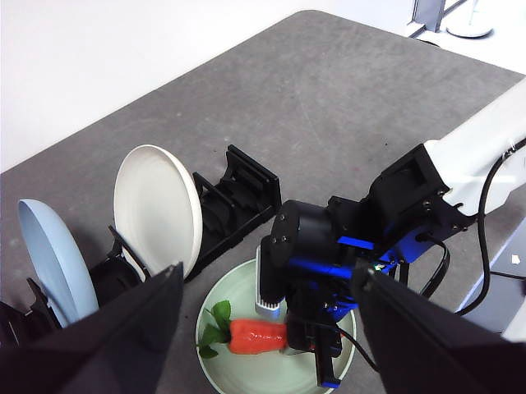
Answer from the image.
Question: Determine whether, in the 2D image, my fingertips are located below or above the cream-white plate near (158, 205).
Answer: below

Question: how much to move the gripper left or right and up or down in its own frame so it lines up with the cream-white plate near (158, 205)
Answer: left: 16.0cm; down: 12.7cm

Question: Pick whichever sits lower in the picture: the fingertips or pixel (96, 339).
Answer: pixel (96, 339)

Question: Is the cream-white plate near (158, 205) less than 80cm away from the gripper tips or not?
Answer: yes

